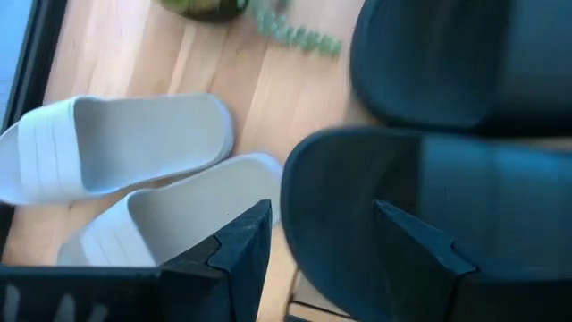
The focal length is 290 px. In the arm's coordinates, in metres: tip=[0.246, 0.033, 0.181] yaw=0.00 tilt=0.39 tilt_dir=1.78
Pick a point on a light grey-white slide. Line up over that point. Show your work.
Light grey-white slide: at (88, 146)
Spot straight below the gripper: (315, 189)
Offset right in the picture ≈ -0.220 m
Offset up in the picture ≈ 0.044 m
Picture right, in the arm's axes = (cos(yaw), sin(yaw)) = (cos(0.00), sin(0.00)) = (1.000, 0.000)
Picture up, in the arm's axes = (-sin(yaw), cos(yaw)) = (0.000, 1.000)
Move = offset right × picture right + offset up × picture up = -0.220 × (1.000, 0.000) + 0.044 × (0.000, 1.000) = (-0.220, 0.044) m
Goal = tip + move = (0.246, 0.033) + (-0.220, 0.044) = (0.026, 0.077) m
Distance to move = √((-0.220)² + 0.044²) = 0.224 m
Lined up already (within 0.02 m)? 0.224 ≥ 0.02, so no
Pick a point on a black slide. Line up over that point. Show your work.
Black slide: at (474, 88)
Spot straight below the gripper: (315, 189)
Offset right in the picture ≈ 0.124 m
Offset up in the picture ≈ 0.081 m
Picture right, in the arm's axes = (cos(yaw), sin(yaw)) = (cos(0.00), sin(0.00)) = (1.000, 0.000)
Picture up, in the arm's axes = (-sin(yaw), cos(yaw)) = (0.000, 1.000)
Move = offset right × picture right + offset up × picture up = 0.124 × (1.000, 0.000) + 0.081 × (0.000, 1.000) = (0.124, 0.081) m
Goal = tip + move = (0.246, 0.033) + (0.124, 0.081) = (0.370, 0.114) m
Distance to move = √(0.124² + 0.081²) = 0.148 m
Lined up already (within 0.02 m)? 0.148 ≥ 0.02, so no
